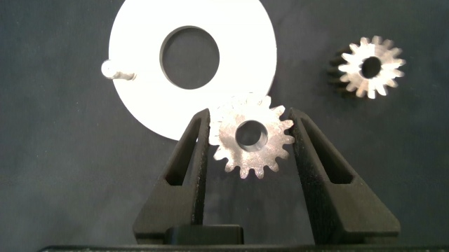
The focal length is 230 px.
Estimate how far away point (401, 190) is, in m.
0.189
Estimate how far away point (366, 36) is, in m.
0.175
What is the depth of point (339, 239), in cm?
6.6
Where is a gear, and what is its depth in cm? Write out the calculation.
Position in the image: (247, 112)
Opposite edges: (251, 94), (251, 168)
Apparent size = 168 - 94 = 74 px
True size: about 3.6 cm
Depth = focal length * true size / apparent size = 230 * 3.6 / 74 = 11.2 cm
